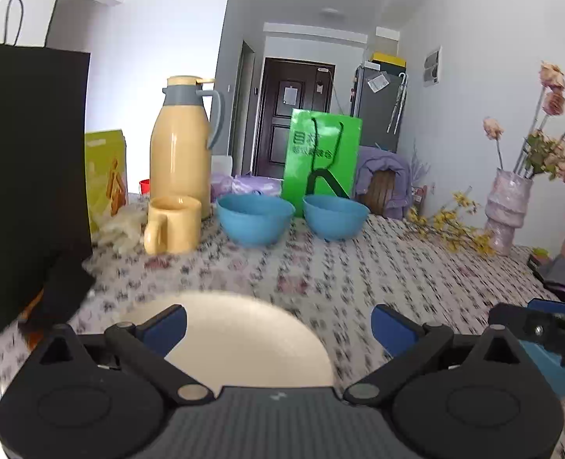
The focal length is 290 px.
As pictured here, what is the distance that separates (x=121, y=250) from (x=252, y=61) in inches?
163.93

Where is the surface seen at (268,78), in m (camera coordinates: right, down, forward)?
(-0.241, -2.550, 4.492)

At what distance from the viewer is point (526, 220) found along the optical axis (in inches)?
35.80

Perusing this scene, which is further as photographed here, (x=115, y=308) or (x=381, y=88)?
(x=381, y=88)

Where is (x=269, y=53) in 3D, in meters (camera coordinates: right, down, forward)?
(-0.212, -2.962, 4.300)

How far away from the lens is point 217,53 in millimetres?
2457

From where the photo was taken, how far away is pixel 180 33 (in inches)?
93.87

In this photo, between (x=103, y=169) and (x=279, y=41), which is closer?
(x=103, y=169)

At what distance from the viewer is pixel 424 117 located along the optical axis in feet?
7.361

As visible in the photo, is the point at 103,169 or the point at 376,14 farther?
the point at 376,14

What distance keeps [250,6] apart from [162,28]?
4.217 ft

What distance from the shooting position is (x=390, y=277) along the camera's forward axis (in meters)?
0.491

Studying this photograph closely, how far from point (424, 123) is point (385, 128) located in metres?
0.757

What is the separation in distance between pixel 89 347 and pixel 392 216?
1369 millimetres

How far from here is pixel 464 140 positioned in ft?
5.057

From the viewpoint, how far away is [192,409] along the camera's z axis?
0.051 m

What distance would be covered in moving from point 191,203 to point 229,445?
51.1 centimetres

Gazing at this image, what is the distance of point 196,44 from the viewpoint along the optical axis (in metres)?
2.426

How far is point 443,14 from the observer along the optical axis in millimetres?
1683

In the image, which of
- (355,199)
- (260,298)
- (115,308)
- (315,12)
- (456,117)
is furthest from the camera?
(315,12)

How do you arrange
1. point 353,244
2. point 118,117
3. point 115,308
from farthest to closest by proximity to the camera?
point 118,117 → point 353,244 → point 115,308

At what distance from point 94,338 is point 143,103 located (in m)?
3.265

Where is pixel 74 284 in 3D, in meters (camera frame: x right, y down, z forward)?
(-0.276, 0.072, 0.313)
